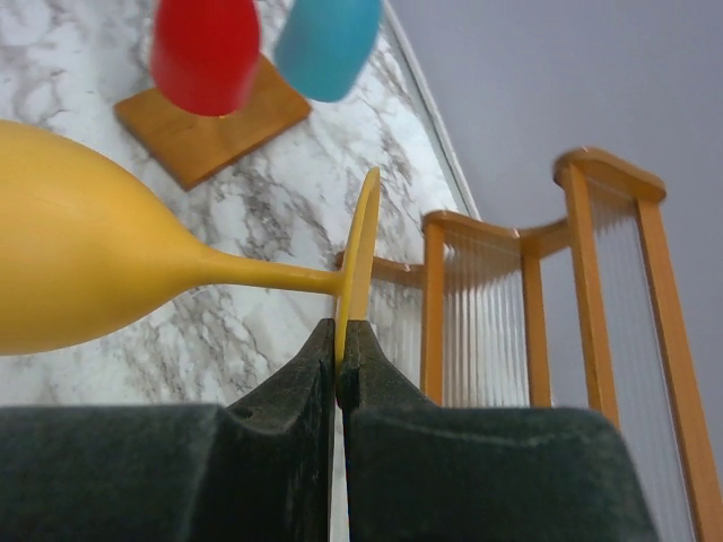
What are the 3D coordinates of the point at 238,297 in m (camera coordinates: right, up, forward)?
(-0.139, -0.027, 0.497)

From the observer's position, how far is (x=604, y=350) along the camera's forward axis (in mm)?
290

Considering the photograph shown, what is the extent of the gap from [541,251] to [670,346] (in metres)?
0.17

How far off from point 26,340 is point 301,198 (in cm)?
45.9

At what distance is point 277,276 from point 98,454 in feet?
0.36

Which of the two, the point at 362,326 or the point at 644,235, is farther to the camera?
the point at 644,235

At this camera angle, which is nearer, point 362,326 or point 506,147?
point 362,326

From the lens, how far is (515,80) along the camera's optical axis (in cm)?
61.3

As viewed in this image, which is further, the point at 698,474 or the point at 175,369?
the point at 175,369

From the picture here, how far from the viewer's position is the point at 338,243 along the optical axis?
57.5cm

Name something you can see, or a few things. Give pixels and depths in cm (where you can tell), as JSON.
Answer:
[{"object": "blue glass", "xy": [328, 38]}, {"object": "bowl", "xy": [79, 265], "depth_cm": 12.4}]

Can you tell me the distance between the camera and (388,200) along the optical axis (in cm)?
63.5

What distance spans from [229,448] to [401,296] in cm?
55.7

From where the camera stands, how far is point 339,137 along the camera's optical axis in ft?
2.08

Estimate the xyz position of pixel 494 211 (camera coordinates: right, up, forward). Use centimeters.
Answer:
(20.3, 9.5, 69.0)

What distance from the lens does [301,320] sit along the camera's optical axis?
20.43 inches

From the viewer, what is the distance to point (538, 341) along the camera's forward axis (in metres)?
0.45

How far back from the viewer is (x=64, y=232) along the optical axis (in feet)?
0.40
